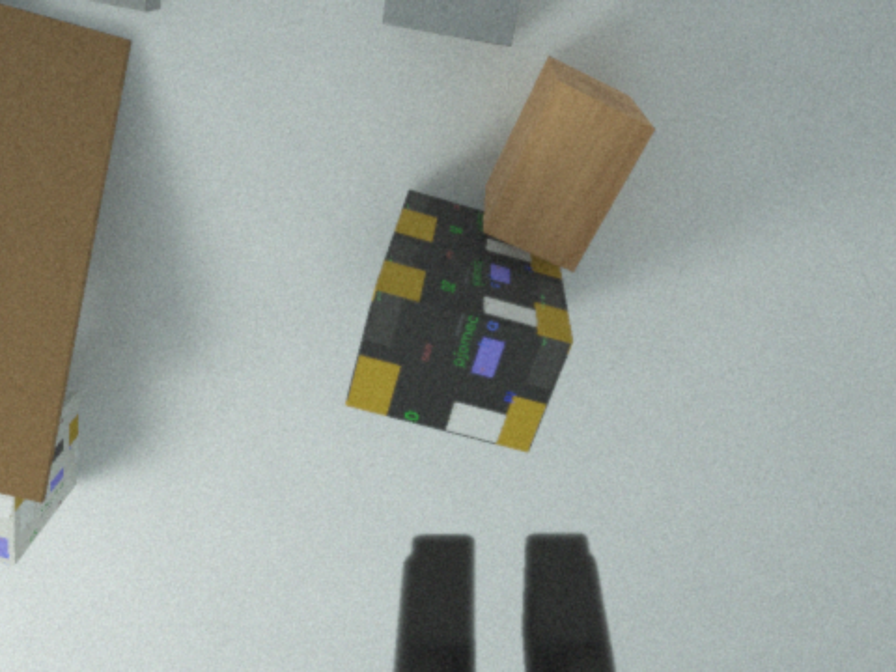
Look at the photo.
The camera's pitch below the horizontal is 62 degrees.
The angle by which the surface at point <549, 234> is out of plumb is 90 degrees.
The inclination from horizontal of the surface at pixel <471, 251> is 90 degrees.
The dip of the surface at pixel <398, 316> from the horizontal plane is 0 degrees.
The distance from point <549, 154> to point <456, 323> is 88 mm.
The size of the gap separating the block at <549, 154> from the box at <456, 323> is 7 mm.
